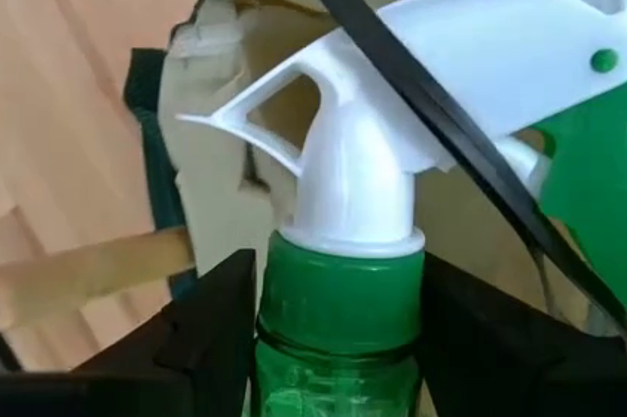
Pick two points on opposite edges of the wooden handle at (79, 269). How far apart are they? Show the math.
Physical size ≈ 1.6 cm
Endpoints: (74, 249), (89, 301)
Size in pixels = √((89 - 74)² + (301 - 249)²) = 54 px
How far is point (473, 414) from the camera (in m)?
0.074
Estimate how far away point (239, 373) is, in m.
0.084
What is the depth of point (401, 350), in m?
0.085
